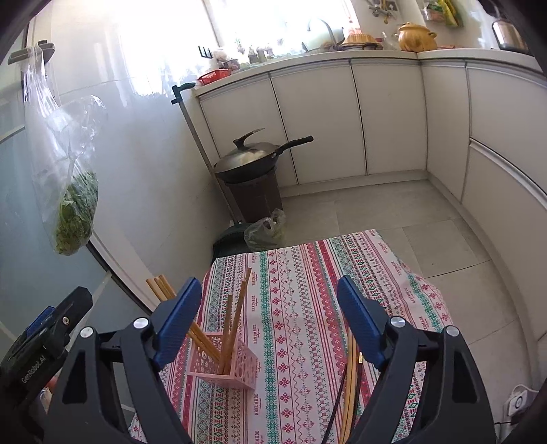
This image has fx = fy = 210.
### In terms of distance to the camera, which is greater: the table located at (x=302, y=364) or the striped patterned tablecloth located at (x=307, y=290)?
Probably the striped patterned tablecloth.

### the camera and the spot at pixel (x=192, y=157) more than 59 centimetres apart? Yes or no?
Yes.

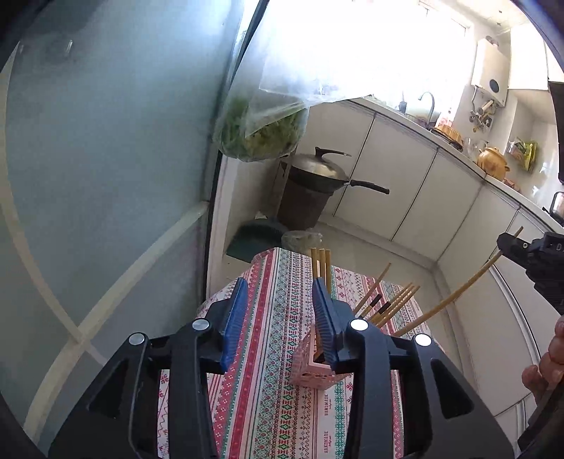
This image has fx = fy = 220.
### In terms of distance to the camera, which is greater: the pink holder located at (x=315, y=367) or the spot at pixel (x=279, y=201)?
Probably the spot at pixel (x=279, y=201).

### the camera and the bench located at (x=268, y=406) more than 10 centimetres apart? Yes or no?
Yes.

